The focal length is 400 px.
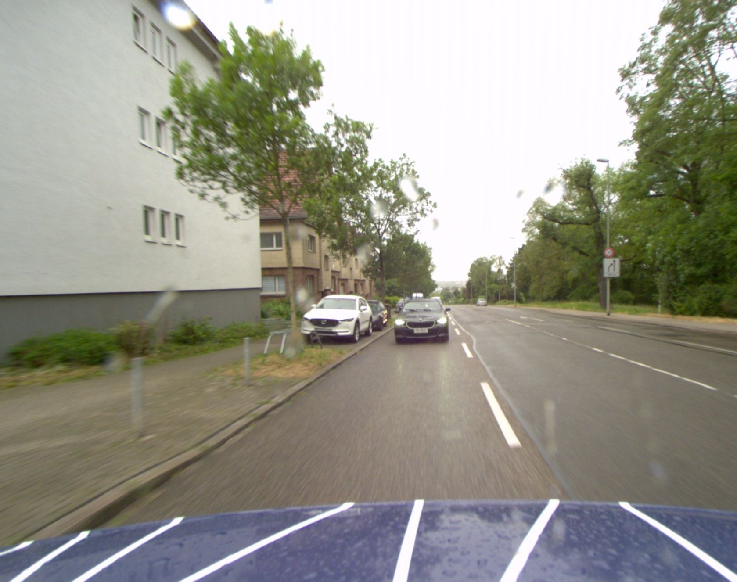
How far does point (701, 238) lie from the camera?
2024 cm

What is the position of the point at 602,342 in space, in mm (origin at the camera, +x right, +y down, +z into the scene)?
(7745, 1680, 12211)

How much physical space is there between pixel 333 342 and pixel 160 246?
6296 mm

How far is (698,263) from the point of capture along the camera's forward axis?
19724mm

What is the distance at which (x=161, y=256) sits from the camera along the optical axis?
1279cm

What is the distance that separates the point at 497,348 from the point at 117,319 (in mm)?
10172

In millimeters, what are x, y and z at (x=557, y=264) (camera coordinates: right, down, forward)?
(27812, -3851, 55102)

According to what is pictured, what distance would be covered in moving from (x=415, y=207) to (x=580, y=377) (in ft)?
55.2

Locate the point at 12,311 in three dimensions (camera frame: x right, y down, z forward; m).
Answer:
(-6.72, 0.42, 8.67)

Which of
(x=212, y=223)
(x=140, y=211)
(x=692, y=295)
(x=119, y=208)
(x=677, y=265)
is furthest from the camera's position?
(x=677, y=265)

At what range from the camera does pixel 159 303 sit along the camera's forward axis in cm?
1270

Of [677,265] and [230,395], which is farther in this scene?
[677,265]

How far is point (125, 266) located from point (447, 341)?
10016mm

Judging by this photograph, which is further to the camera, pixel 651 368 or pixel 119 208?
pixel 119 208

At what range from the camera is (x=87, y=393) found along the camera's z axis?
7.61m

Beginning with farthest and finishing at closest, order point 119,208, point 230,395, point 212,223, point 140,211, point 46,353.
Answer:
point 212,223 > point 140,211 > point 119,208 > point 46,353 > point 230,395

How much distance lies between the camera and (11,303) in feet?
28.2

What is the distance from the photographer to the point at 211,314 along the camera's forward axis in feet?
50.3

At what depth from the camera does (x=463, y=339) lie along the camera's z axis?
14503 mm

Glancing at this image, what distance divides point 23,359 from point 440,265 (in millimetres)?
47435

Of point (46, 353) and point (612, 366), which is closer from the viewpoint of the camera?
point (612, 366)

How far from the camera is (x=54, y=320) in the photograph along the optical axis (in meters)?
9.47

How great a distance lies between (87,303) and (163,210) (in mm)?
3778
